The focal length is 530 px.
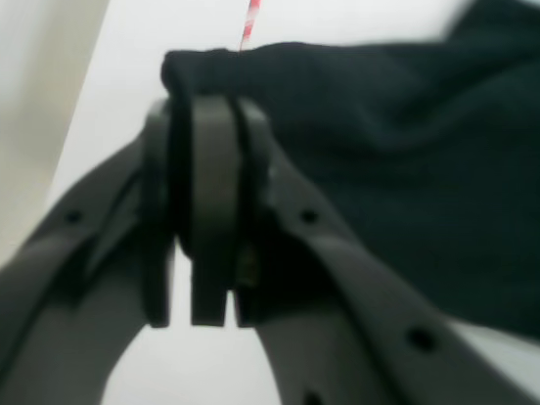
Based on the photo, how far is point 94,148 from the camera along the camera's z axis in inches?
17.00

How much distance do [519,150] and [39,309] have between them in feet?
1.027

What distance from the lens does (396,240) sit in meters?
0.326

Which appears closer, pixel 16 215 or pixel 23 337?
pixel 23 337

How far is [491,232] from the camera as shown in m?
0.318

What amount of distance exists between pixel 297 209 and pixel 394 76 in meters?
0.294

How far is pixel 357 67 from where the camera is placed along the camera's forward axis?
14.35 inches

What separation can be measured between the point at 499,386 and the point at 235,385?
0.304 metres

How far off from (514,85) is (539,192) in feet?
0.217

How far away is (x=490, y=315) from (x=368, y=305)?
0.865 feet

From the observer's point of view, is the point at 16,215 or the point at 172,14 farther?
the point at 16,215

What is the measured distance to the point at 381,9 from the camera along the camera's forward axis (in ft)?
1.298

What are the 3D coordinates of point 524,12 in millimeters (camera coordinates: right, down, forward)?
(163, -124, 361)

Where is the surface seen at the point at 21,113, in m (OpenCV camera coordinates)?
(-0.311, -0.110, 0.623)

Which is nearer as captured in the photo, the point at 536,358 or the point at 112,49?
the point at 536,358

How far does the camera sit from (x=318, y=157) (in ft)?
1.144

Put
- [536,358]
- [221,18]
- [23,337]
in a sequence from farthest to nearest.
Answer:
[221,18], [536,358], [23,337]

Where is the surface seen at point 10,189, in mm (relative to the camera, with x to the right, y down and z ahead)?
(-324, -16, 626)

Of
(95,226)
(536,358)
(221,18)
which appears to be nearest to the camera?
(95,226)

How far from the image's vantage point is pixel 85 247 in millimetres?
79

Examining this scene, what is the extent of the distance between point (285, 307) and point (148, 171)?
0.110 feet

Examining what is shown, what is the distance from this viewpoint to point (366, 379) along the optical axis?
0.218ft

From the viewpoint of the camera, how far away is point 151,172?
0.304 feet
